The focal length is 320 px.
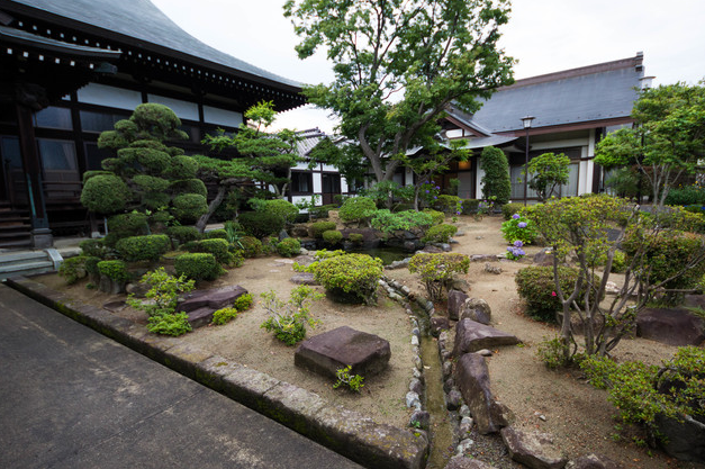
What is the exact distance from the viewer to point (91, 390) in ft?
8.22

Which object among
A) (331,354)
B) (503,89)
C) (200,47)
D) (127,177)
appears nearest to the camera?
(331,354)

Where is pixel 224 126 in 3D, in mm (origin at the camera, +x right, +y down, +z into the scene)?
(-4491, -3768, 11056)

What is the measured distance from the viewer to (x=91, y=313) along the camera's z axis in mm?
3837

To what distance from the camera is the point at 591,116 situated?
1474 cm

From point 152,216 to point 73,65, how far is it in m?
3.70

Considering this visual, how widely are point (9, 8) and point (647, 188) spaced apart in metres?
19.3

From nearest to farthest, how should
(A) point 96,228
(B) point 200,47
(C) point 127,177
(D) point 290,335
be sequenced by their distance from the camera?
(D) point 290,335 → (C) point 127,177 → (A) point 96,228 → (B) point 200,47

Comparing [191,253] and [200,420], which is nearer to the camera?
[200,420]

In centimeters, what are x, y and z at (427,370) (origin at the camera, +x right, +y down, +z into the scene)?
(78, 141, 327)

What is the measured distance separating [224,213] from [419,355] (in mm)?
8128

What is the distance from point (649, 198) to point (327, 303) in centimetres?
1596

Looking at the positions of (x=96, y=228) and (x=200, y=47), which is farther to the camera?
(x=200, y=47)

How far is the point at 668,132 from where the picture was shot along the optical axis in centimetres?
652

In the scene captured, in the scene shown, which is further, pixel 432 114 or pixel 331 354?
pixel 432 114

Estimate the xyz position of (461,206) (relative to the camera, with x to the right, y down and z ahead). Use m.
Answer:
(5.05, -1.30, 14.71)

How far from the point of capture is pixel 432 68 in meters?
11.8

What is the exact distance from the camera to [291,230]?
1130cm

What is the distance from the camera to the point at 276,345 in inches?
130

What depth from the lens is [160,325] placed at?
3.34m

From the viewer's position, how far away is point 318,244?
1094 cm

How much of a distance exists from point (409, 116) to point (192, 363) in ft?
34.4

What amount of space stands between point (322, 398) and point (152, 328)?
2167 millimetres
